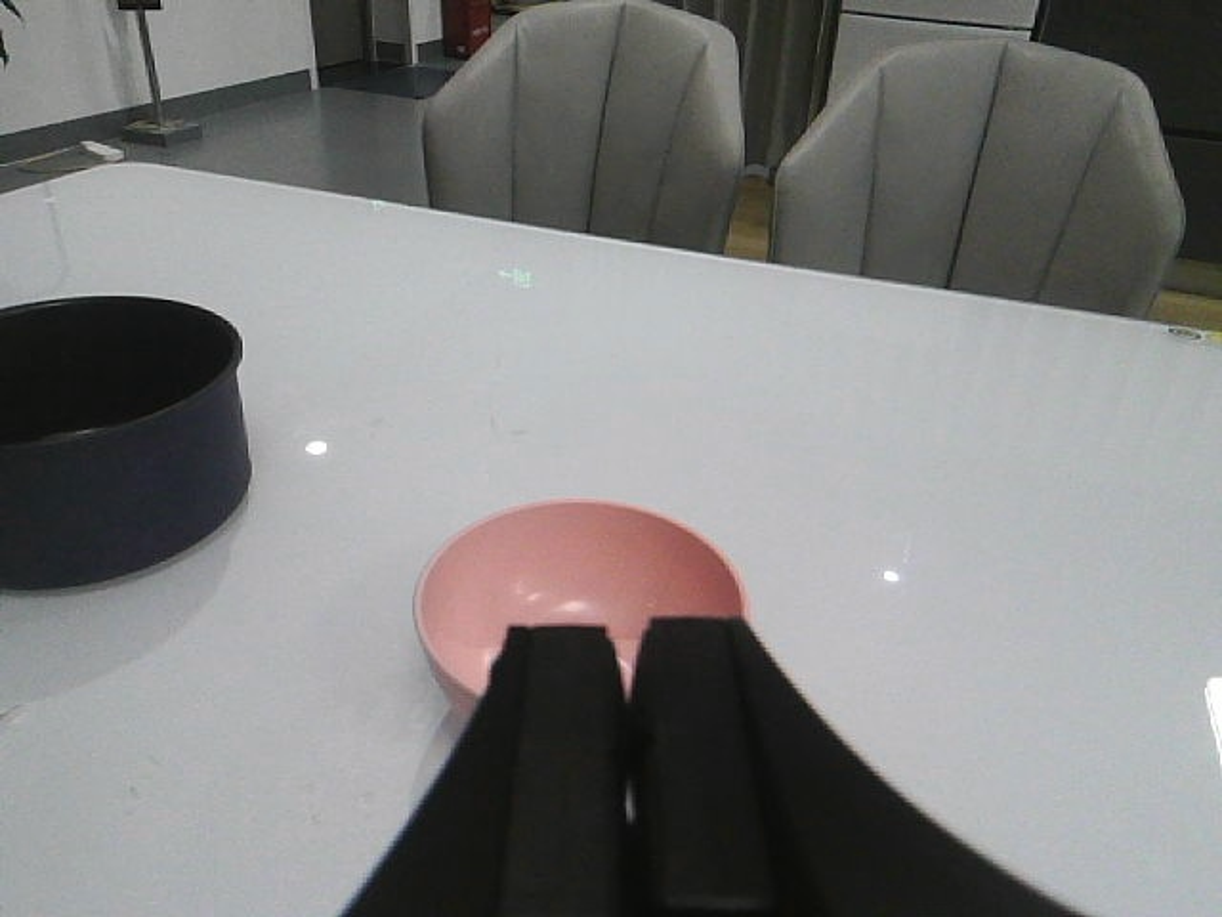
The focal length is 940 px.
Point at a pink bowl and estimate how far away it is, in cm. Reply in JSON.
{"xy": [566, 562], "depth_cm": 43.7}
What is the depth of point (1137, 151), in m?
1.101
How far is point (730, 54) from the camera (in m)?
1.314
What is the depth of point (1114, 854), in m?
0.356
